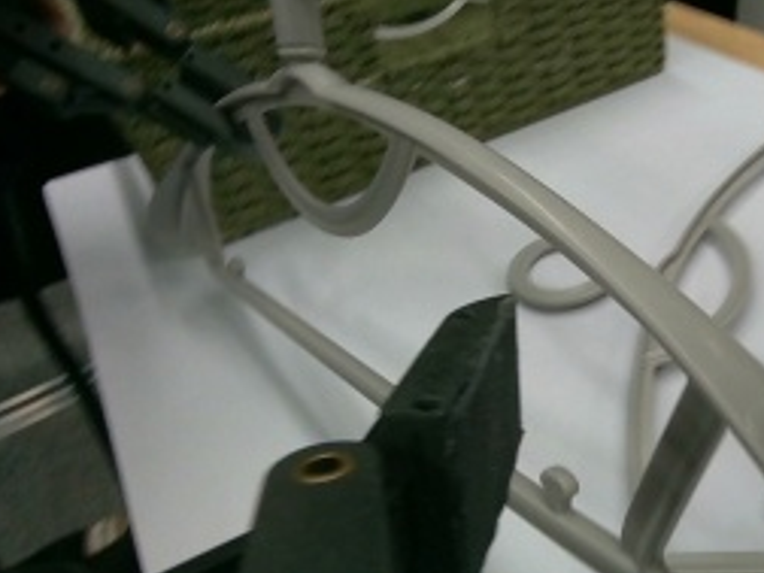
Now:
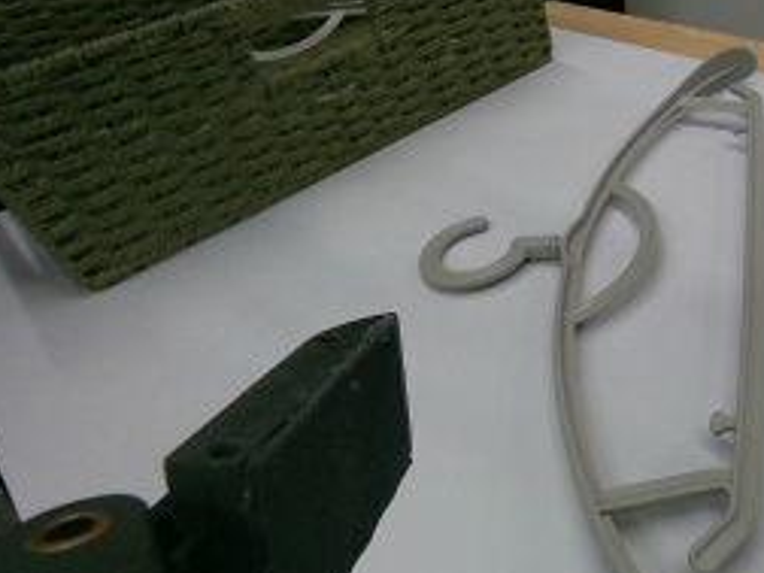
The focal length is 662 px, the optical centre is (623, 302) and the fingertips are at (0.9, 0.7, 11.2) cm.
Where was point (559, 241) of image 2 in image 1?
[649, 271]
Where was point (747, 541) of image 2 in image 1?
out of view
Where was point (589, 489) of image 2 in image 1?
[650, 552]
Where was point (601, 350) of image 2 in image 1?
[678, 397]
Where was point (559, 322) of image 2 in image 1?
[639, 360]
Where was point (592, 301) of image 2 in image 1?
[676, 342]
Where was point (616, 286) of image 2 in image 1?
[704, 329]
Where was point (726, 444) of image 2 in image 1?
out of view
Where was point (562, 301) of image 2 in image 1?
[645, 337]
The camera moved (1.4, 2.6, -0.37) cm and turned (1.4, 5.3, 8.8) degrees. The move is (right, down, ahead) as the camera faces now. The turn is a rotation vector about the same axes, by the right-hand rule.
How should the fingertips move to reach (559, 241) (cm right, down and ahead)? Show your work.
Match in image 1: (649, 271)
Lens distortion: small
Without the rotation = (649, 271) rotated by (-1.4, -5.3, -8.8) degrees = (584, 288)
Disparity in y = 288 − 241 = 47 px
Pixels from centre = 288 − 302 = -14 px
Depth = (focal length × move down − pixels from centre × move ahead) ÷ disparity = (662 × 2.6 − (-14) × (-0.37)) ÷ 47 = (1721.2 − 5.18) ÷ 47 = 1716.02 ÷ 47 = 36.5 cm
Right of the camera = (x − centre x) × depth ÷ focal length = (559 − 623) × 36.5 ÷ 662 = -3.5 cm
Down from the camera = (y − centre y) × depth ÷ focal length = (241 − 302) × 36.5 ÷ 662 = -3.4 cm
Offset = (right, down, depth) − fingertips = (-3.5, -3.4, 36.5) − (0.9, 0.7, 11.2) = (-4.4, -4.1, 25.3) cm
Is that point where the fingertips would close? no
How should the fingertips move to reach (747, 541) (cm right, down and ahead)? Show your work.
Match in image 1: out of view, so can't triangulate
Estimated depth ≈ 22.8 cm
Right of the camera = (x − centre x) × depth ÷ focal length = (747 − 623) × 22.8 ÷ 662 = 4.3 cm
Down from the camera = (y − centre y) × depth ÷ focal length = (541 − 302) × 22.8 ÷ 662 = 8.2 cm
Offset = (right, down, depth) − fingertips = (4.3, 8.2, 22.8) − (0.9, 0.7, 11.2) = (3.4, 7.5, 11.6) cm
Is that point where the fingertips would close? no
